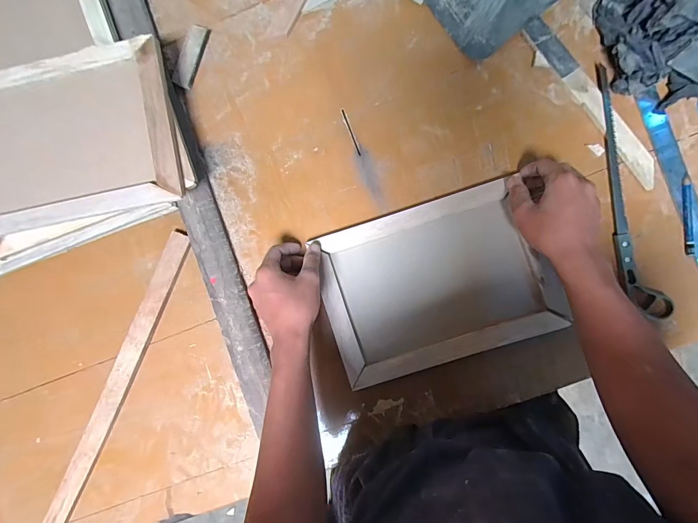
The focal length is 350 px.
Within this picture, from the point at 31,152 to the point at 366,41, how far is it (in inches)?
18.23

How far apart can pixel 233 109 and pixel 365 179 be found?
0.21 metres

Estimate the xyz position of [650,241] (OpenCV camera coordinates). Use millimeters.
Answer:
(386, -25, 447)

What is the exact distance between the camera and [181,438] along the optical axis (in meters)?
0.49

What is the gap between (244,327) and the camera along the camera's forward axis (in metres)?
0.48

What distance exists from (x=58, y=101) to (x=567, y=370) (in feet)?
2.42

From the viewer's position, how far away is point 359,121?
0.48m

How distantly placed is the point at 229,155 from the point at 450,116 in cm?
31.2

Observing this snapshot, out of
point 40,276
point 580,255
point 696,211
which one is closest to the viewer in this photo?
point 580,255

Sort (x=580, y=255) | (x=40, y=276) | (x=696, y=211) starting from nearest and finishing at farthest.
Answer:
1. (x=580, y=255)
2. (x=696, y=211)
3. (x=40, y=276)

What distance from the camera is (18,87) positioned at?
1.480ft

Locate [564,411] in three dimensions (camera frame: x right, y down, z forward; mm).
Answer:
(295, 206, 480)

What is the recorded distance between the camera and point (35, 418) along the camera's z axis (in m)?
0.51

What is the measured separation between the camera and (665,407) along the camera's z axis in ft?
0.93

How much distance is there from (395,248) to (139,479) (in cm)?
49.1

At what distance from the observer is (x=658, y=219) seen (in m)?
0.45

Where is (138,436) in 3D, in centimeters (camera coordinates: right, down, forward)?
(-30.1, 25.0, 50.0)

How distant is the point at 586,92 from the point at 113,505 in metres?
0.86

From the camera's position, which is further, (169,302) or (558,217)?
(169,302)

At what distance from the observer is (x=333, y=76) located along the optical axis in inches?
19.27

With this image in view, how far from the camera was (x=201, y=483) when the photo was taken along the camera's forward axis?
1.606 feet

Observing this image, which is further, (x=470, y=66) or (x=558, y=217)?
(x=470, y=66)

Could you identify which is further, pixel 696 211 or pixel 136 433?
pixel 136 433
